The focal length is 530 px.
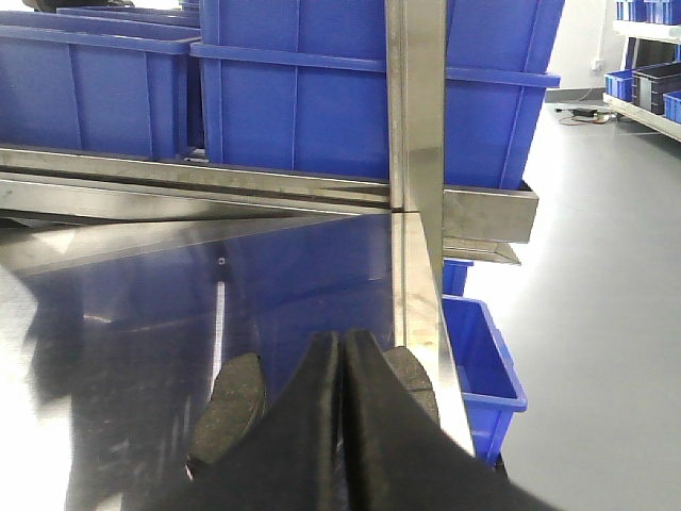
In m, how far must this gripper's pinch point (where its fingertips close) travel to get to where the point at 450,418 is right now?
0.218

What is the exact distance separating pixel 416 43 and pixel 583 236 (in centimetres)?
218.4

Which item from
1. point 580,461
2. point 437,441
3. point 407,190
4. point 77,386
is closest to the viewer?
point 437,441

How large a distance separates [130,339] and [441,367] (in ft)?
0.795

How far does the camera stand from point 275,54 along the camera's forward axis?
2.168ft

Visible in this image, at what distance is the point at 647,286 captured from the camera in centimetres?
203.9

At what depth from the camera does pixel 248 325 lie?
0.431m

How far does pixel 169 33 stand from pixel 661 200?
279.3 centimetres

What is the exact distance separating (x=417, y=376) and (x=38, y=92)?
0.649m

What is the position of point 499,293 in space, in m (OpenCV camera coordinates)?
(0.621, 0.204, 2.044)

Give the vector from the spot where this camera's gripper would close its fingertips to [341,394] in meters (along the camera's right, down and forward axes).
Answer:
(0.000, 0.000, -0.017)

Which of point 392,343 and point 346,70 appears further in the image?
point 346,70

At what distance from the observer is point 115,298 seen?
48.6 cm

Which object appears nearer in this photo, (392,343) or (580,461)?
(392,343)

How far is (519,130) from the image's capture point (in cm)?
70.3

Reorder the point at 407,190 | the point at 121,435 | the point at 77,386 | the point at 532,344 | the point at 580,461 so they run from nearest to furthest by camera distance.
the point at 121,435
the point at 77,386
the point at 407,190
the point at 580,461
the point at 532,344

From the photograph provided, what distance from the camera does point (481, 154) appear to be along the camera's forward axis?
720mm

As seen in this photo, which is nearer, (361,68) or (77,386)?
(77,386)

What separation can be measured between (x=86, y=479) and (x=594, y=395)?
1.535 m

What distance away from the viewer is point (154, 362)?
39.1cm

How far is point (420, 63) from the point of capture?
57.4 centimetres

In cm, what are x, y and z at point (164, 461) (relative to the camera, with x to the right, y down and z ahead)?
(-9.8, 12.5, 30.3)

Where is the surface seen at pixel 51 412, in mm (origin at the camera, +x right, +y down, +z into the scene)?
(-184, 111, 344)

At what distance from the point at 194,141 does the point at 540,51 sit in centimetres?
49.0

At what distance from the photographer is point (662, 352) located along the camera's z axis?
1.678 metres

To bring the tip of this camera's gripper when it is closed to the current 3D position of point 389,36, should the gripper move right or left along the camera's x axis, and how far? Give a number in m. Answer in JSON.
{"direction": "right", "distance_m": 0.055}

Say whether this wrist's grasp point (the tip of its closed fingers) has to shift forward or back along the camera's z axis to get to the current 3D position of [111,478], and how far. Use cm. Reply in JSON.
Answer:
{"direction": "forward", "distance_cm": 17.2}
